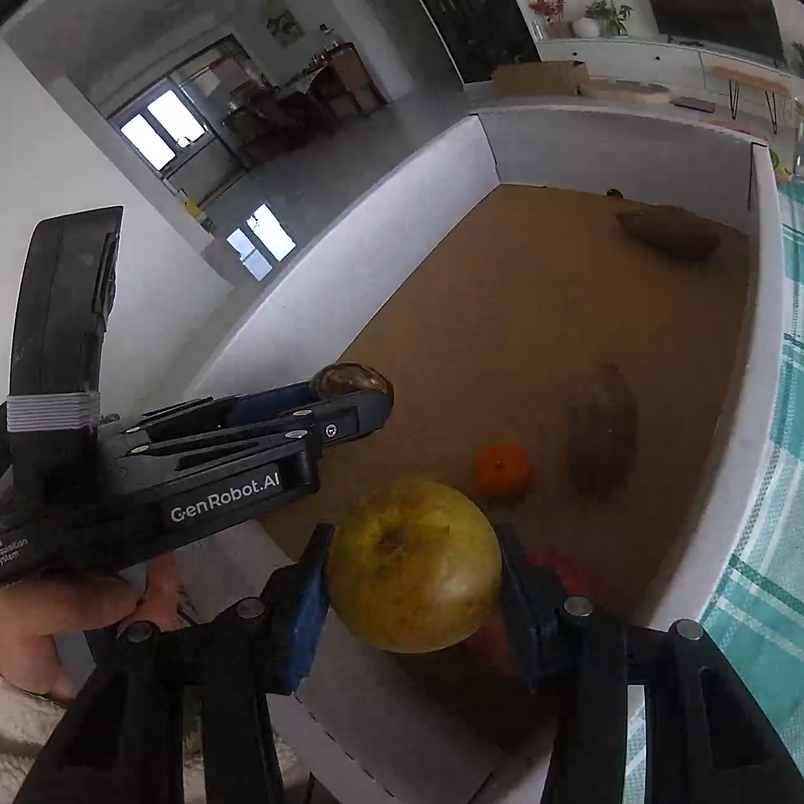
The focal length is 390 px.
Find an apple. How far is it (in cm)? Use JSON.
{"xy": [414, 556], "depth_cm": 8.6}
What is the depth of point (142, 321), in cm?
152.1
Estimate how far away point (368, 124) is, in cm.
277.0
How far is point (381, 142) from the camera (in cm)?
231.5
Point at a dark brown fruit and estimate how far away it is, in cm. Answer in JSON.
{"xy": [603, 411], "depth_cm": 21.2}
